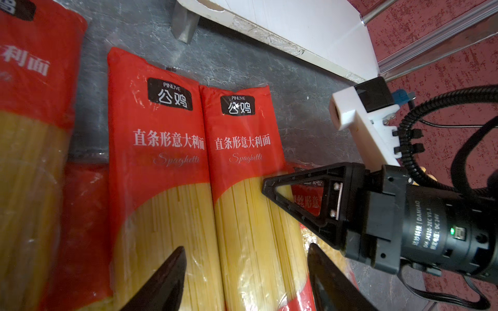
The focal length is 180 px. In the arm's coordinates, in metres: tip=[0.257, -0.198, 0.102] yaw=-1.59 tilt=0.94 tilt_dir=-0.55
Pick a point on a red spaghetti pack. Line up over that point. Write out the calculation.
Red spaghetti pack: at (242, 150)
Where the gripper would land: (202, 241)
Offset right in the picture ≈ 0.036 m
Offset up in the picture ≈ 0.079 m
Picture right, in the arm's axes = (cos(yaw), sin(yaw)) = (cos(-1.59), sin(-1.59)) = (-0.019, -1.000)
Picture up, in the arm's axes = (-sin(yaw), cos(yaw)) = (1.000, -0.019)
Move = offset right × picture right + offset up × picture up = 0.036 × (-0.019, -1.000) + 0.079 × (1.000, -0.019) = (0.078, -0.038) m
Goal = tip + move = (0.257, -0.198) + (0.078, -0.038) = (0.335, -0.236) m
Distance to move = √(0.078² + (-0.038)²) = 0.087 m
Lined up before the move (within 0.02 m)? 0.087 ≥ 0.02, so no
